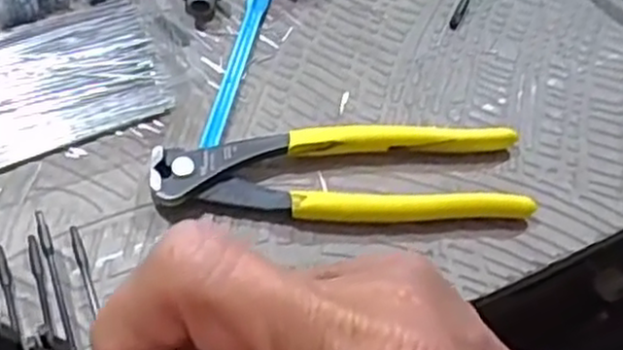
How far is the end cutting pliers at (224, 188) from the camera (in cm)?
33.7
